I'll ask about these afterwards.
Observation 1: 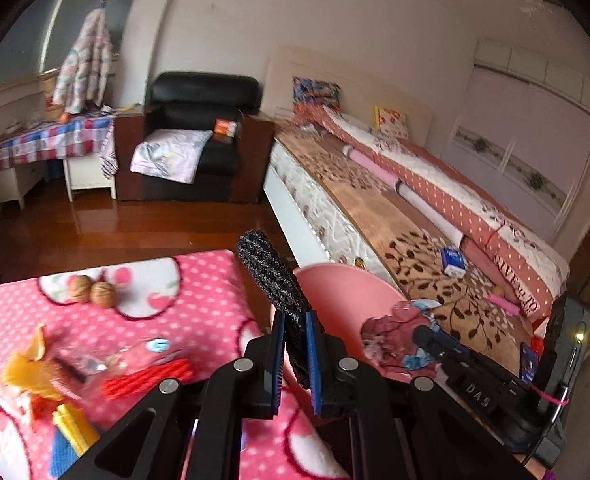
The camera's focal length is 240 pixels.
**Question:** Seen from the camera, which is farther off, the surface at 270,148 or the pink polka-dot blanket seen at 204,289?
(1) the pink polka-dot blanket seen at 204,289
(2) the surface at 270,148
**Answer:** (2)

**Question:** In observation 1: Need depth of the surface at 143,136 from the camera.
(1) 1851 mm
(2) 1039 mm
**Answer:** (2)

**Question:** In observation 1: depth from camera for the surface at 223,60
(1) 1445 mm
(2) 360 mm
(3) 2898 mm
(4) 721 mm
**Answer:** (1)

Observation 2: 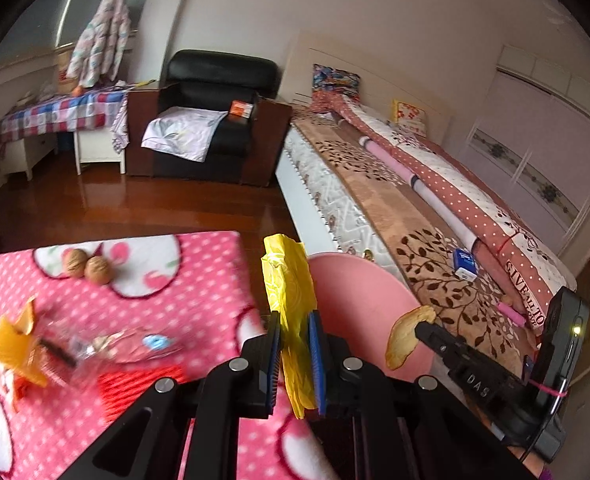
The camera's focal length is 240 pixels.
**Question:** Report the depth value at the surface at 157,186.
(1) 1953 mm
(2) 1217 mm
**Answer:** (2)

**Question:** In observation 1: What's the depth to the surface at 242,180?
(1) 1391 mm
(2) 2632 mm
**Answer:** (1)

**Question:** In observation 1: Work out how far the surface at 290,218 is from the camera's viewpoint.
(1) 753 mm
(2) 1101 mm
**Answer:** (2)

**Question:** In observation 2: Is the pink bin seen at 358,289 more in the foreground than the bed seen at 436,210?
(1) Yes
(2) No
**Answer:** (1)

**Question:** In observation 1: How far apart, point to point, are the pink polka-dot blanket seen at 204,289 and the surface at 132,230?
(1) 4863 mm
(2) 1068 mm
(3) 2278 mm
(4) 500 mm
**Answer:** (2)

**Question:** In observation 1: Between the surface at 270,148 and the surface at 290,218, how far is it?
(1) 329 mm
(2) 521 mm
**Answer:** (2)

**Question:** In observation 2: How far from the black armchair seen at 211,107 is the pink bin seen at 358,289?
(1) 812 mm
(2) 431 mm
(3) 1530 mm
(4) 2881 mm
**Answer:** (3)

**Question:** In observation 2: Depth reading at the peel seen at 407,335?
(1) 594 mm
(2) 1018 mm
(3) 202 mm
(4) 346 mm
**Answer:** (3)

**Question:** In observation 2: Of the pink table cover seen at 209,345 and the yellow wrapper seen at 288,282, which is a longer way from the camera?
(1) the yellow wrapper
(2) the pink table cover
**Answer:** (2)

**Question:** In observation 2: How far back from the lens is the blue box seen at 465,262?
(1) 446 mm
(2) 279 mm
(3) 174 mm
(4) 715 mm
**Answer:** (1)

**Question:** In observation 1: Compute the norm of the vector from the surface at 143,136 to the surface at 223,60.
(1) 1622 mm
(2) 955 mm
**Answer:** (2)

